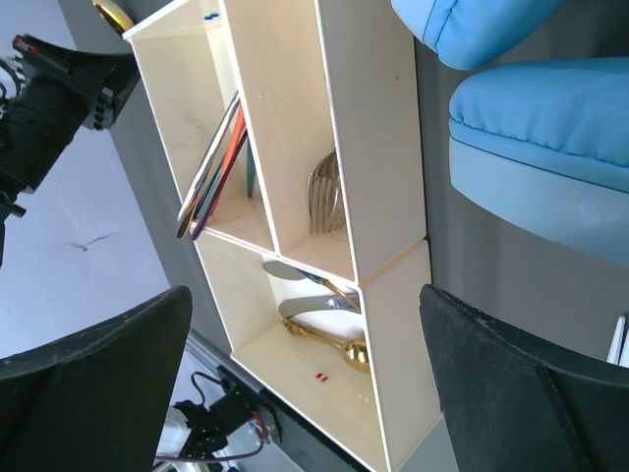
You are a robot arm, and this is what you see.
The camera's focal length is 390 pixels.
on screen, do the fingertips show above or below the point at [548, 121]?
below
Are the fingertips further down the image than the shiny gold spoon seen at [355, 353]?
no
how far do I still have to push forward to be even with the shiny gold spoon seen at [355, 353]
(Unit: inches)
2.6 in
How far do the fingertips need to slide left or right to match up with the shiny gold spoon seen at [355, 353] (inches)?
right: 1.6 in
